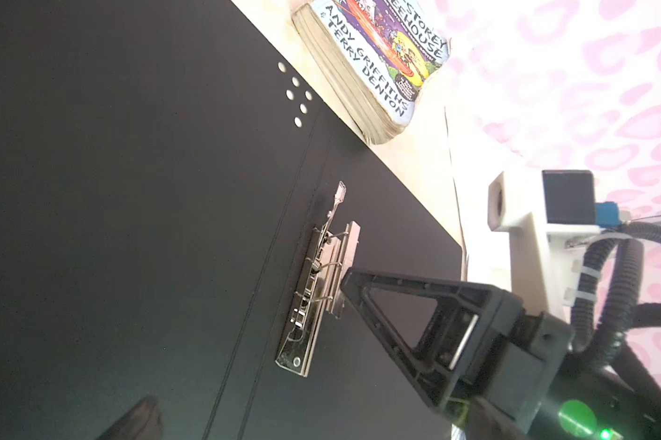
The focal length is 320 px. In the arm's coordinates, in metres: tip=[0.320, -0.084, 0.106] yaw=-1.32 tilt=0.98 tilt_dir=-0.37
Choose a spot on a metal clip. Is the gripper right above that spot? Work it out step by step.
Metal clip: at (320, 285)
Spot straight below the gripper: (189, 381)
Gap right in the image ≈ 0.089 m
Gap up in the image ≈ 0.053 m
Image right, in the arm's axes = (cos(yaw), sin(yaw)) = (cos(-1.32), sin(-1.32)) = (0.248, -0.969)
Image up, in the arm's axes = (-sin(yaw), cos(yaw)) = (0.969, 0.248)
Move = gap right × image right + gap up × image up = 0.089 × (0.248, -0.969) + 0.053 × (0.969, 0.248) = (0.073, -0.073) m
Goal = tip + move = (0.320, -0.084) + (0.073, -0.073) = (0.393, -0.157) m
Length of the move = √(0.073² + (-0.073)²) = 0.103 m
Lined up (within 0.02 m)? 0.103 ≥ 0.02, so no
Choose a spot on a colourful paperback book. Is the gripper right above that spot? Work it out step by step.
Colourful paperback book: at (378, 47)
Spot straight below the gripper: (189, 381)
Gap right in the image ≈ 0.146 m
Gap up in the image ≈ 0.270 m
Image right, in the arm's axes = (cos(yaw), sin(yaw)) = (cos(-1.32), sin(-1.32)) = (0.248, -0.969)
Image up, in the arm's axes = (-sin(yaw), cos(yaw)) = (0.969, 0.248)
Move = gap right × image right + gap up × image up = 0.146 × (0.248, -0.969) + 0.270 × (0.969, 0.248) = (0.298, -0.075) m
Goal = tip + move = (0.320, -0.084) + (0.298, -0.075) = (0.618, -0.159) m
Length of the move = √(0.298² + (-0.075)²) = 0.307 m
Lined up (within 0.02 m)? 0.307 ≥ 0.02, so no
